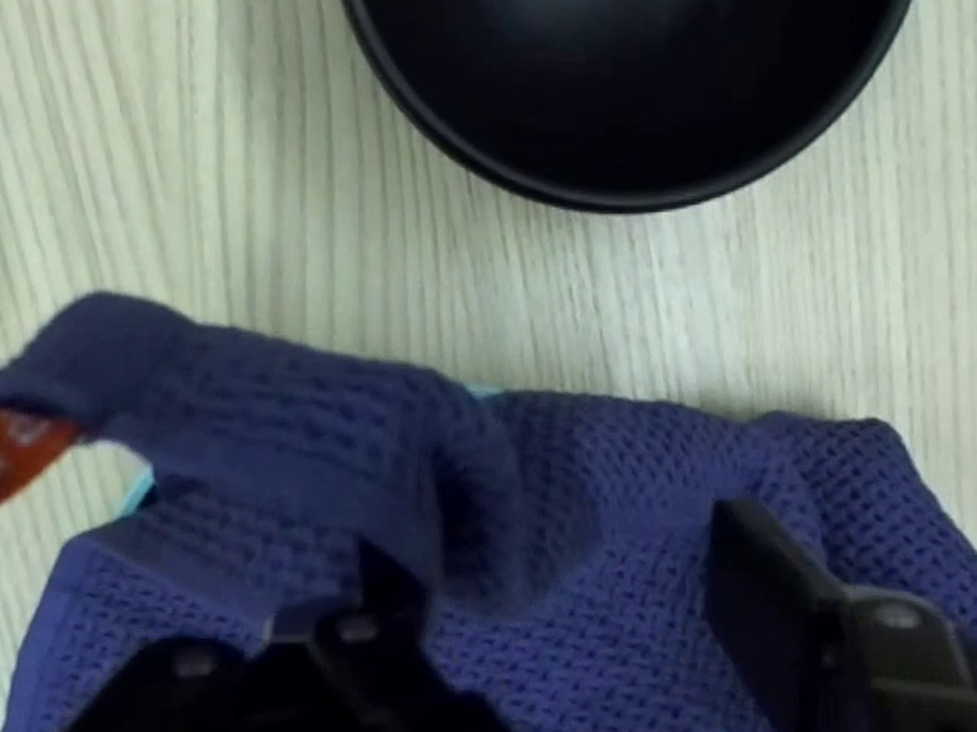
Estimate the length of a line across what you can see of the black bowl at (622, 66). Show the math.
Real size: about 10.1 cm
Edges: (379, 74), (870, 74)
Size in the image = 870 - 379 = 491 px
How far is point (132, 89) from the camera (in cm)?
26.7
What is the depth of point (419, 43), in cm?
24.3
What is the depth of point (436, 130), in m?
0.212
